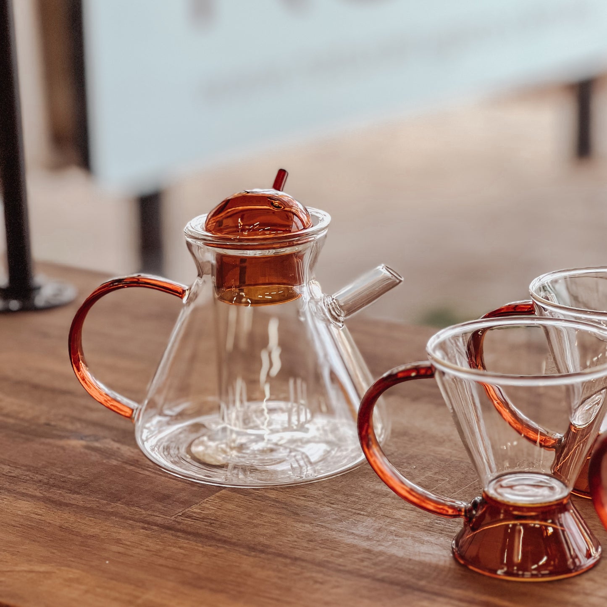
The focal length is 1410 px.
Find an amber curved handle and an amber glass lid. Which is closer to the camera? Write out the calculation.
Amber curved handle: at (381, 457), depth ~ 61.6 cm
Amber glass lid: at (259, 214), depth ~ 69.1 cm
Compare the depths: 61.6 < 69.1
Closer to the camera: amber curved handle
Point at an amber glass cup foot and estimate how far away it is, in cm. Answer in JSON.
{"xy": [526, 541], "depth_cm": 60.7}
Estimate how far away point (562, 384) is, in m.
0.58
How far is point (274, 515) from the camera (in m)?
0.67
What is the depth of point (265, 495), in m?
0.69
